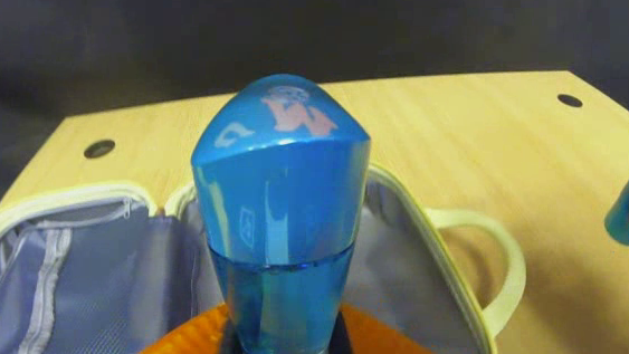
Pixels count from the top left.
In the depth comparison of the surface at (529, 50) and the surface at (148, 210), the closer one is the surface at (148, 210).
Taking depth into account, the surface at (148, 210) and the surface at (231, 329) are 23.4 cm apart.
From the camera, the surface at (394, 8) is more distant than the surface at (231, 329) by 39.3 cm.
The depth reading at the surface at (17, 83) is 51.3 cm.
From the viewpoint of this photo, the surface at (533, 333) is 24.6 cm away.
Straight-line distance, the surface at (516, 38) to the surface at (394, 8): 27.6 cm.
